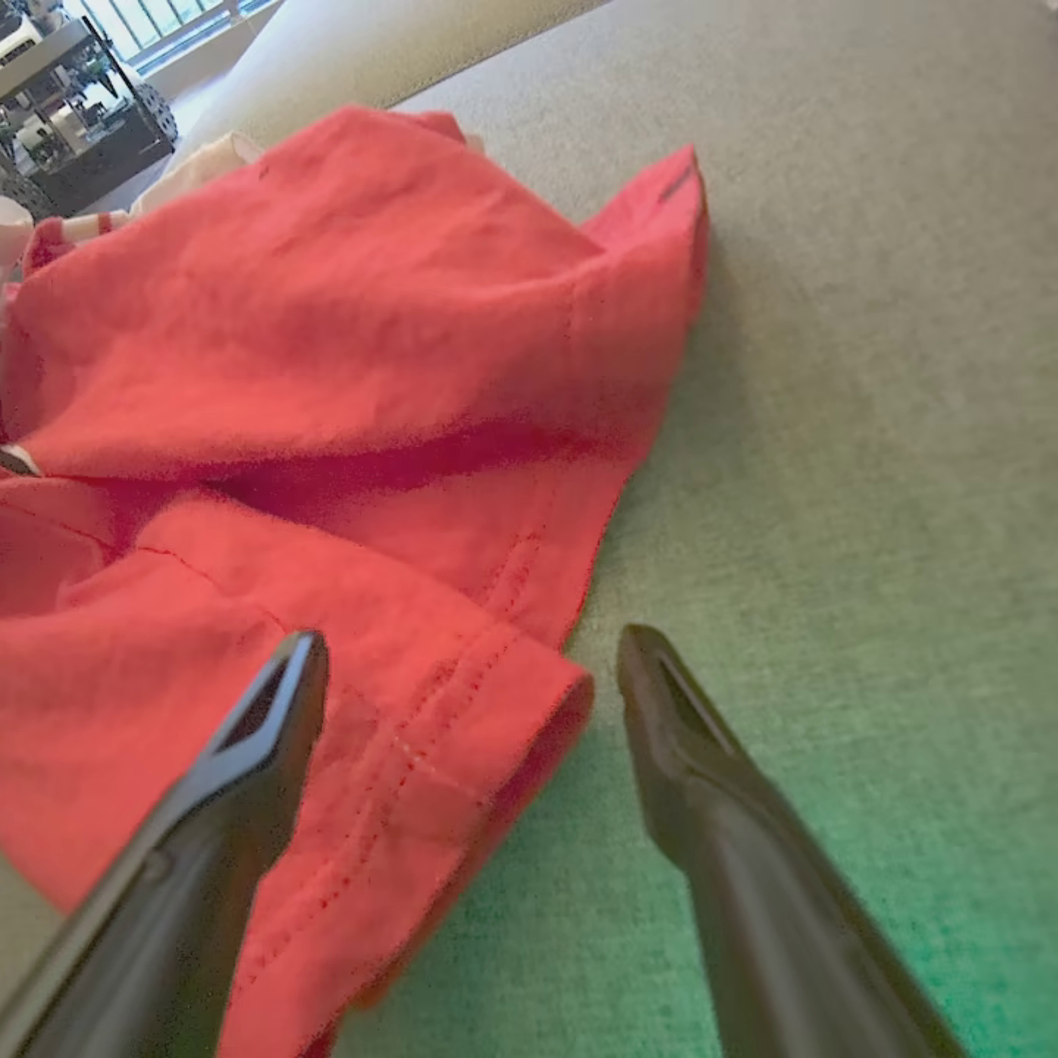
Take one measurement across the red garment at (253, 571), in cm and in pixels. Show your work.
True size ≈ 15.9 cm
Opposite edges: (15, 864), (550, 208)
Size in the image = √((550 − 15)² + (864 − 208)²) = 846 px
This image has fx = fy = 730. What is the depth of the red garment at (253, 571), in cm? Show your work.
Distance = focal length × true size ÷ size in the image = 730 × 15.9 ÷ 846 = 13.7 cm
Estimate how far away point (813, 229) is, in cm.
14.8
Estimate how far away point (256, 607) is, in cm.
13.1
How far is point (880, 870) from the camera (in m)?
0.09
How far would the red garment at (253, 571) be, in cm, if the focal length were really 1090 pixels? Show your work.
Distance = focal length × true size ÷ size in the image = 1090 × 15.9 ÷ 846 = 20.5 cm
